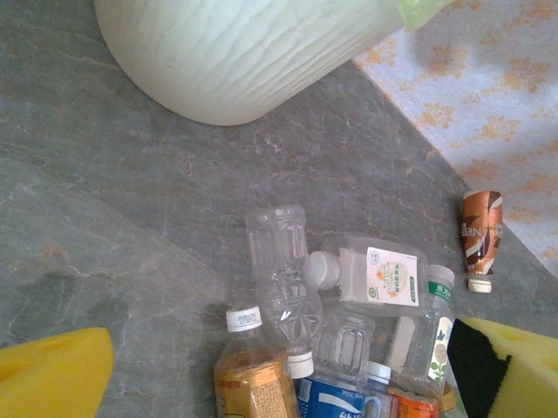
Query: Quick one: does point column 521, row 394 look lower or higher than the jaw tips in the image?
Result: lower
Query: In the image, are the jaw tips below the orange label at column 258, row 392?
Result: no
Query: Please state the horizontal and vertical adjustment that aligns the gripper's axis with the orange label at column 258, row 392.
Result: left 1.6 centimeters; down 17.4 centimeters
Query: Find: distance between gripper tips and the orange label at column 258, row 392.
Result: 20.6 centimeters
